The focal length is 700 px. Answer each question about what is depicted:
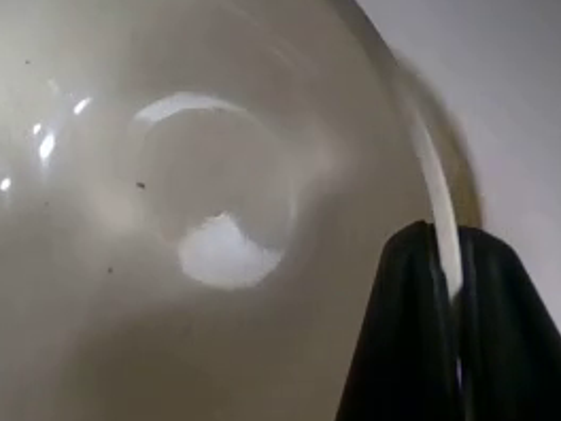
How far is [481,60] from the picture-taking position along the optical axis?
0.208m

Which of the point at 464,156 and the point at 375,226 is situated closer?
the point at 375,226

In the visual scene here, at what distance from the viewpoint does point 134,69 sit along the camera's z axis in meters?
0.179

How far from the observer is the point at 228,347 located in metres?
0.177

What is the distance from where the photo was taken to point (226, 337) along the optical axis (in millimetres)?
179

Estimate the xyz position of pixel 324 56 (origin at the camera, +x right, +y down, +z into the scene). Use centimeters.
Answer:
(1.0, -3.3, 15.2)

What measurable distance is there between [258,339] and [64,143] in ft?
0.225

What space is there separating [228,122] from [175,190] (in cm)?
2.3

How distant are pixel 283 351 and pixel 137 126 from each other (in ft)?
0.221

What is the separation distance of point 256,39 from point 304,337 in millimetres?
69

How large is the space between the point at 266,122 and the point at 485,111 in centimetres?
7.1

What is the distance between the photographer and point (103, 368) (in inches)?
7.17

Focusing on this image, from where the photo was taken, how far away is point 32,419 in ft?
0.574

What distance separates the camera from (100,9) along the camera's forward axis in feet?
0.552

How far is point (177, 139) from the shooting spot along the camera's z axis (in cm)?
18.4

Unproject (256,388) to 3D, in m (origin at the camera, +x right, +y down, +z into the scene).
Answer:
(-0.006, 0.043, 0.169)

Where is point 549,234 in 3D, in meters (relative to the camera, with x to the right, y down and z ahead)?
(0.075, 0.007, 0.186)

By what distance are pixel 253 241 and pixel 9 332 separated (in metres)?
0.063

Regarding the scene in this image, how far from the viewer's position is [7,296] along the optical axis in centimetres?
18.4
